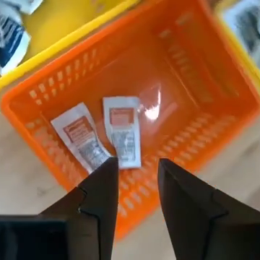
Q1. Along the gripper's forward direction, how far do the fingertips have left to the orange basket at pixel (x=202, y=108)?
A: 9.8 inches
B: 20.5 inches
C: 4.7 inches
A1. C

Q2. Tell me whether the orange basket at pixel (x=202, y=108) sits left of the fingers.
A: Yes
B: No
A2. B

